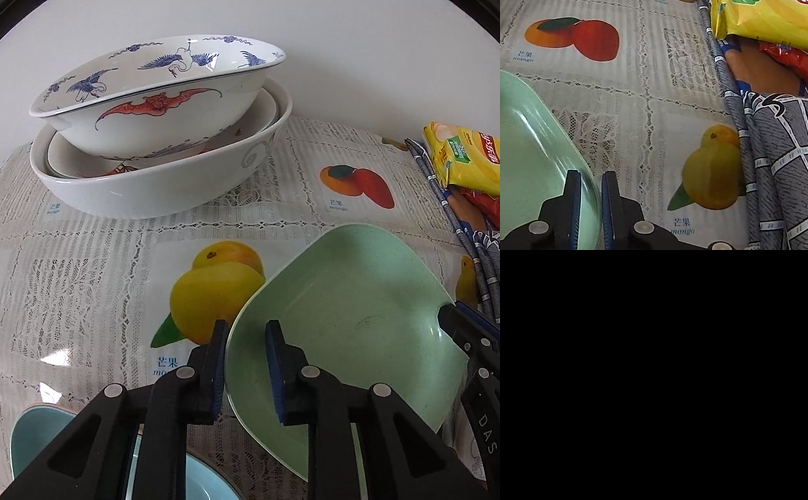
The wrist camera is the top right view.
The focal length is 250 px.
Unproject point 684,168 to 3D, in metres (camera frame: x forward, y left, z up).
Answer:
(0.173, -0.022, -0.029)

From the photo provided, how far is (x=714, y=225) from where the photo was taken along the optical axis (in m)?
0.162

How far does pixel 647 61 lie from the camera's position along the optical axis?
0.703 feet

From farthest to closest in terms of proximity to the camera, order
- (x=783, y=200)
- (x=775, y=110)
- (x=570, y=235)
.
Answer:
1. (x=775, y=110)
2. (x=783, y=200)
3. (x=570, y=235)

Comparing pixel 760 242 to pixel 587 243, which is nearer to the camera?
pixel 587 243

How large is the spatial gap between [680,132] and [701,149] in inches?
0.78

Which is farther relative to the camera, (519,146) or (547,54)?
(547,54)

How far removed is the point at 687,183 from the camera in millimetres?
170

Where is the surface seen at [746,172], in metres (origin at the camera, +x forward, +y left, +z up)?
(0.180, -0.071, -0.035)

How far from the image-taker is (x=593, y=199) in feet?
0.397

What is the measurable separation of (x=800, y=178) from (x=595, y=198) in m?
0.124

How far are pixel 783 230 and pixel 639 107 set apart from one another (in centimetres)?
13.4

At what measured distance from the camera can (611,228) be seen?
0.080 m

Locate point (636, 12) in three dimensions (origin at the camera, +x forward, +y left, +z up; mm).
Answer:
(246, 14, 117)

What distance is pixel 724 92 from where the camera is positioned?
8.80 inches

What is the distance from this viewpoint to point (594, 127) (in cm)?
16.6

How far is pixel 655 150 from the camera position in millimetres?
172

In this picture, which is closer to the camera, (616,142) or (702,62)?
(616,142)

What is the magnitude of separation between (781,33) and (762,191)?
0.492ft

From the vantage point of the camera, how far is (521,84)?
0.131 metres

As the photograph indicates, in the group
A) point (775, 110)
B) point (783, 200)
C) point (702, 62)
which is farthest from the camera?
point (702, 62)

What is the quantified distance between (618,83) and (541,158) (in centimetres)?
8.3
